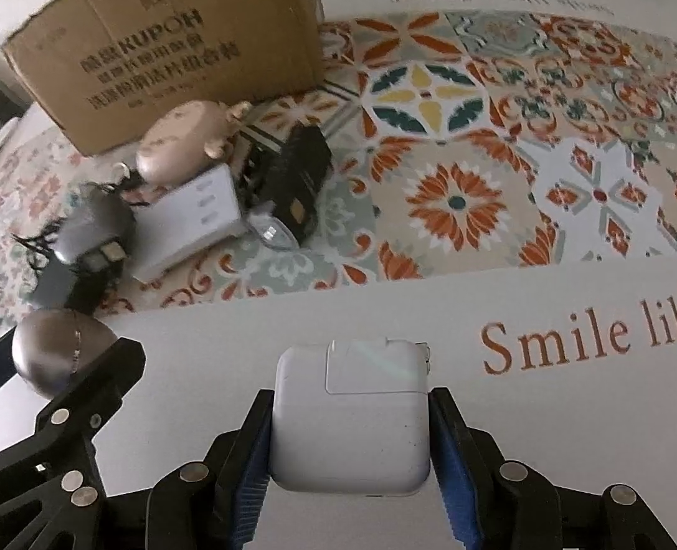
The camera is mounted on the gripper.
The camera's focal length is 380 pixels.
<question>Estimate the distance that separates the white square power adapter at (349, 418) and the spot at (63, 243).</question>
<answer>Roughly 19.3 cm.</answer>
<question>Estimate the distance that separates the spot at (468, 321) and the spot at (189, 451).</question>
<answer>Roughly 15.1 cm.</answer>
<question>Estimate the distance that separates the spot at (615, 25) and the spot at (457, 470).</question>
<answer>Roughly 48.1 cm.</answer>
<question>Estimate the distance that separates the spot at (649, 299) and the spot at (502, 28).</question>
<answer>Roughly 27.5 cm.</answer>
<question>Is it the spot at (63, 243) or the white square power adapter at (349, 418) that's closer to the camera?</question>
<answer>The white square power adapter at (349, 418).</answer>
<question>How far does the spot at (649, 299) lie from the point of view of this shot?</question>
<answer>Roughly 15.4 cm.</answer>
